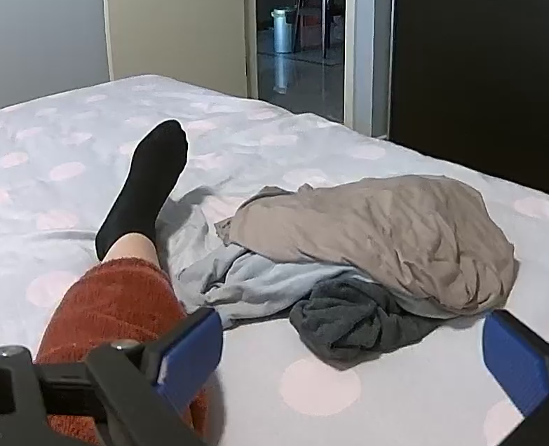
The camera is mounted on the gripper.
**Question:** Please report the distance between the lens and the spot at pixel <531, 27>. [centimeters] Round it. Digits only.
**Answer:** 152

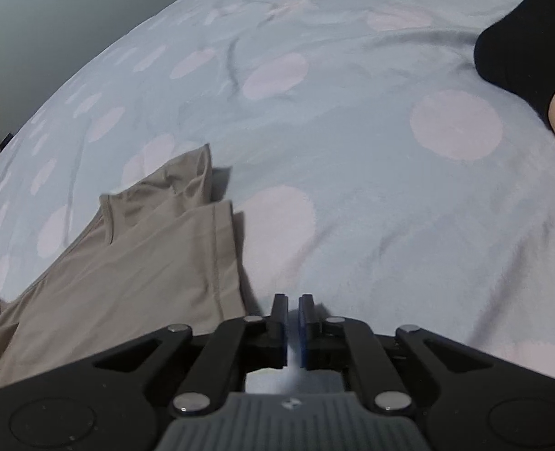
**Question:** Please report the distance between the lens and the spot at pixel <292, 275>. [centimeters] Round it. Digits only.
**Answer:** 19

